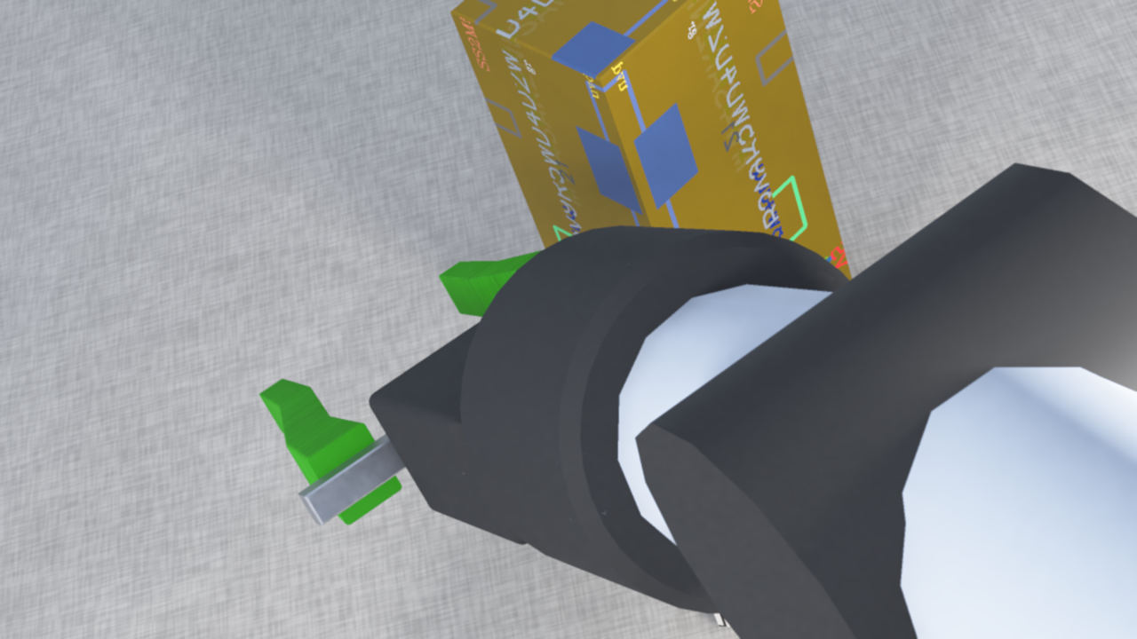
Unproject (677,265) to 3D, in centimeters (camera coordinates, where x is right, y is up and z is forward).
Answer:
(2.0, 1.0, 40.8)

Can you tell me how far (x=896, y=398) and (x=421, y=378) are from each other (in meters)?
0.19

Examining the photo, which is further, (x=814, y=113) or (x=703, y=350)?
(x=814, y=113)

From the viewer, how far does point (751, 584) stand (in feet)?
1.13

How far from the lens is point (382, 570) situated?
781 mm

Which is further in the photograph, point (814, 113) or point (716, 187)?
point (814, 113)

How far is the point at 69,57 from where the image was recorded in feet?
3.46

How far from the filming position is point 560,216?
2.369 feet

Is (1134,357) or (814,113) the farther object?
(814,113)

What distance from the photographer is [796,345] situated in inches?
13.25

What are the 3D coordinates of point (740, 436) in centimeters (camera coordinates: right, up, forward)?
(2.5, -1.7, 32.4)

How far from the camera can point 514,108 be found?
69.1 cm

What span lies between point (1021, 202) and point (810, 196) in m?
0.39

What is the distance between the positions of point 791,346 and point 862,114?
0.55m

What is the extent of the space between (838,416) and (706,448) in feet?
0.07

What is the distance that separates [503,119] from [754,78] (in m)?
0.08

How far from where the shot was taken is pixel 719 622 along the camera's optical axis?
2.367 ft

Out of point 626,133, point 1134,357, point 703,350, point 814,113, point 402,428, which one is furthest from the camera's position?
point 814,113

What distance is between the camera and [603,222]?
70.0 cm

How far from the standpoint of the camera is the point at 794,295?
39.0cm

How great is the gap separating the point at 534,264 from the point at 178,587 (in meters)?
0.39

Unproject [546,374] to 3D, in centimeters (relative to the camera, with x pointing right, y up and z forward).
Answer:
(-0.4, -1.0, 41.2)

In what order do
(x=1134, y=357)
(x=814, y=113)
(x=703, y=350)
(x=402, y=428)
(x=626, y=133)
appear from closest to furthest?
(x=1134, y=357) → (x=703, y=350) → (x=402, y=428) → (x=626, y=133) → (x=814, y=113)
